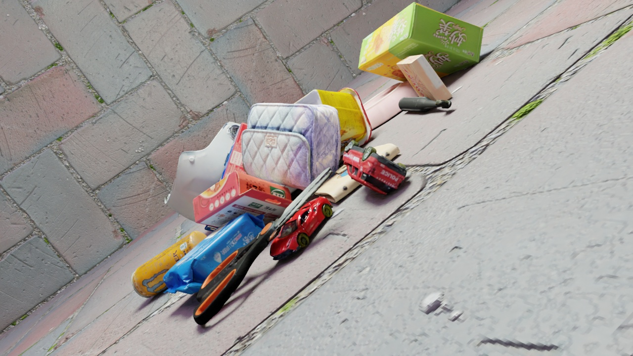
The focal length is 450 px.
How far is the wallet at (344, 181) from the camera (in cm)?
63.7
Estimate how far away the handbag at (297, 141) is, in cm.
73.4
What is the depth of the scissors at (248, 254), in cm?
50.9
